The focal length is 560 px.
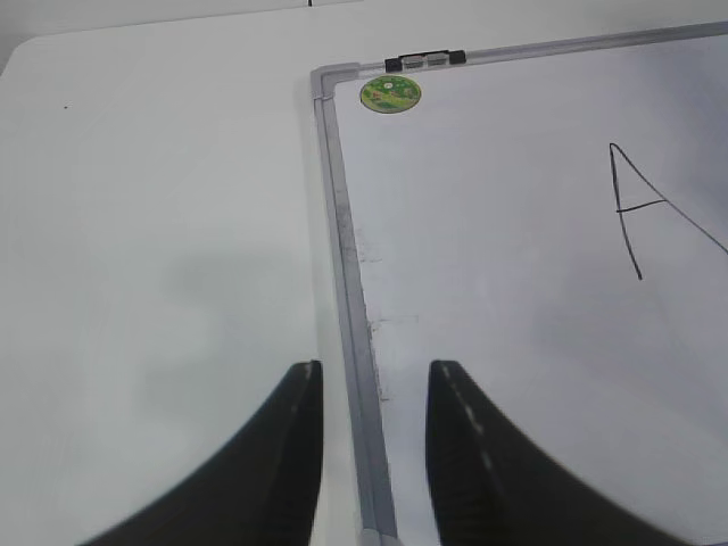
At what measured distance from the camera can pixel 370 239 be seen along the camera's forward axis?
40.6cm

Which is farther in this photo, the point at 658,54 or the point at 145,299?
the point at 658,54

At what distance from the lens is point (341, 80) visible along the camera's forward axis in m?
0.531

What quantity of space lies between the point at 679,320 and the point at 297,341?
240mm

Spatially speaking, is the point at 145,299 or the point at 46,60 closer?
the point at 145,299

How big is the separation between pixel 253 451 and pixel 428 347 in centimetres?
27.4

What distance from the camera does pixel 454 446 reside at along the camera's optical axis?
92mm

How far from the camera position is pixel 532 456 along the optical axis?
0.267 feet

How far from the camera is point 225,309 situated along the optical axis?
382 millimetres

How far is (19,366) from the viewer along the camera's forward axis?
1.183 ft

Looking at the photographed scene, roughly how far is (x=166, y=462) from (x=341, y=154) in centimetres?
26.8

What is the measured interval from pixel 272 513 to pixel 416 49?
55.7 centimetres

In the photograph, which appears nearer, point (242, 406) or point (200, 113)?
point (242, 406)

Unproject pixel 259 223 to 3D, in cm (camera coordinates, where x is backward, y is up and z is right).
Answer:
(-43.1, 2.4, -8.0)

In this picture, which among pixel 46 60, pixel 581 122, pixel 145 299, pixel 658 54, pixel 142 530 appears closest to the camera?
pixel 142 530

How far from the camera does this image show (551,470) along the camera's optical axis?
78 millimetres

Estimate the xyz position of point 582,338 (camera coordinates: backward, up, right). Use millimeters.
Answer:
(-346, -52, 135)

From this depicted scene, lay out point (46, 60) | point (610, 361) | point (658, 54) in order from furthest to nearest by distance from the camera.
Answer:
point (46, 60), point (658, 54), point (610, 361)

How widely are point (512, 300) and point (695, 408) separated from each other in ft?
0.380

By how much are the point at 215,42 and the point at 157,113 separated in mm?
123

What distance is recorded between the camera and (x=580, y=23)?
0.582 m

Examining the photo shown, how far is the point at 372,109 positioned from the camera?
0.502 meters

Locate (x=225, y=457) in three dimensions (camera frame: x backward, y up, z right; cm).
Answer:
(-8.0, -2.9, -2.0)
